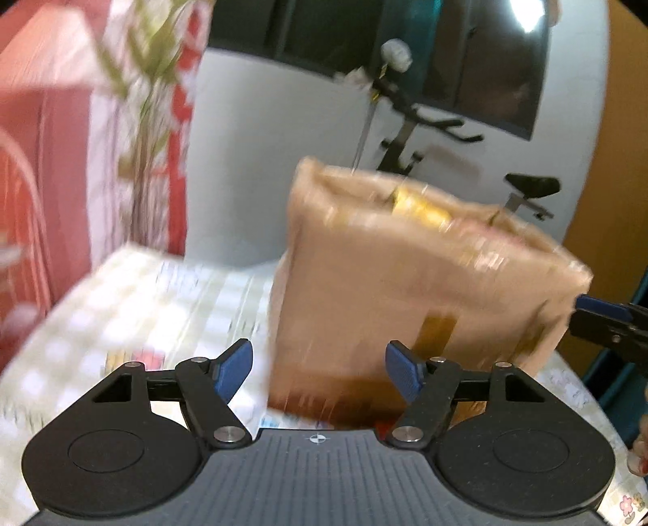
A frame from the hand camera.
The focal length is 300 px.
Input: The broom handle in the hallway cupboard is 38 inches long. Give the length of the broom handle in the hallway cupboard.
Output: 38 inches
Input: Which of these two is further from the camera: the checked cloth at column 134, row 300, the point at column 249, row 43?
Output: point at column 249, row 43
Input: Please compute the straight-line distance between the point at column 443, row 374 and the checked cloth at column 134, row 300. (Unit: cm) A rough figure will do. Digits only.
Output: 43
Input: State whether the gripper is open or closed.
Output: The gripper is open, with its two fingers spread apart.
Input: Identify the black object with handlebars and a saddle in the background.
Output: It looks like an exercise bike.
Input: camera to the point at column 296, row 305 distance pls
(Unit: cm) A rough figure will do. Digits only.
Output: 21
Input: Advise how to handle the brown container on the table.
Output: Grip it gently by an upper edge and keep it upright so that nothing inside spills out.
